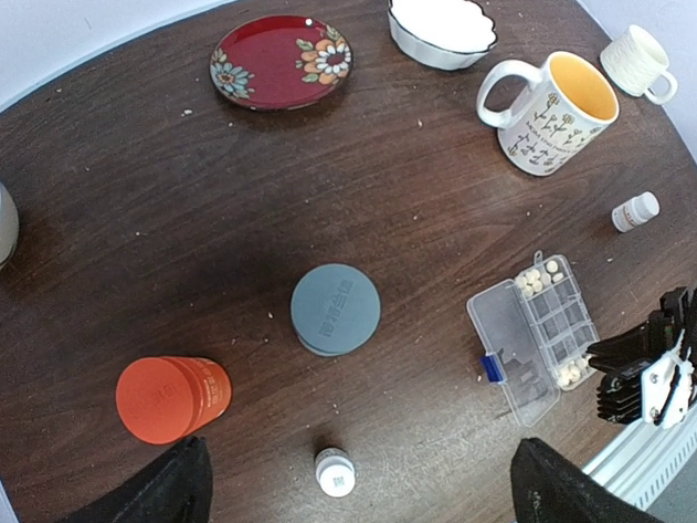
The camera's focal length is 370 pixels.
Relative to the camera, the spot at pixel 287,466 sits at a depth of 278 mm.
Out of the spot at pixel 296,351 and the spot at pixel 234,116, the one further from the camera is the spot at pixel 234,116.
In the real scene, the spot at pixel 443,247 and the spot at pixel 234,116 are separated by 252 mm, point to point.
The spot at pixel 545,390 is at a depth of 310 mm.
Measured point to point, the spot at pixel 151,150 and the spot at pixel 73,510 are 374 mm apart.
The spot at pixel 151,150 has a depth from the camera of 341 mm.
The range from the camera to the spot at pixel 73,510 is 236 mm.
